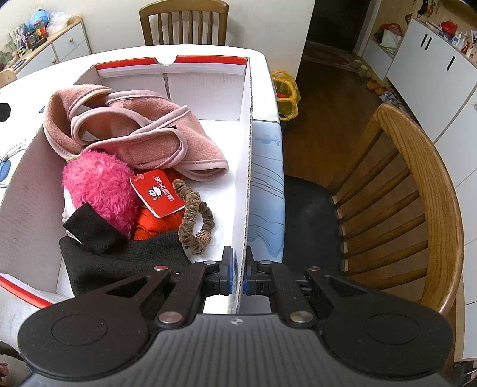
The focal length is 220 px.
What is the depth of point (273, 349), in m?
0.04
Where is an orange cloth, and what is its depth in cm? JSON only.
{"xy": [148, 226], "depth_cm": 18.0}
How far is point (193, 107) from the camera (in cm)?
28.4
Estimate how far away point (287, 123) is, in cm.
135.6
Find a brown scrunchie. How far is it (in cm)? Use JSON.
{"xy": [197, 243], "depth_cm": 19.3}
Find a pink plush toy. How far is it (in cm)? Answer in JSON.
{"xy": [97, 179], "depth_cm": 15.3}
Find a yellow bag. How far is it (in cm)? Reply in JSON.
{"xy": [285, 85], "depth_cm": 114.1}
